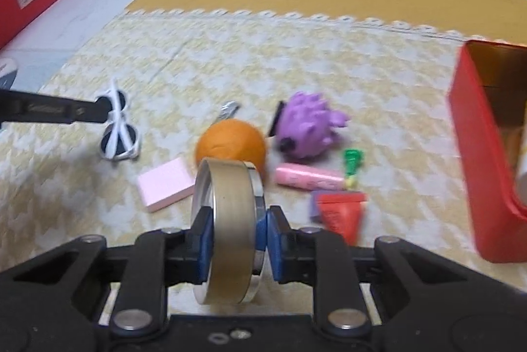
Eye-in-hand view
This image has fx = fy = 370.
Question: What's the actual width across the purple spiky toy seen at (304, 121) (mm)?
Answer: About 52mm.

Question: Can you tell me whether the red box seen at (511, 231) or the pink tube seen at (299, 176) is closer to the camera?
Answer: The red box.

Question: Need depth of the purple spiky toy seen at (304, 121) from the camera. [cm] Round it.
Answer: About 27cm.

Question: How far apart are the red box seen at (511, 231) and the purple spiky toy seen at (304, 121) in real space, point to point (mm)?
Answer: About 167mm.

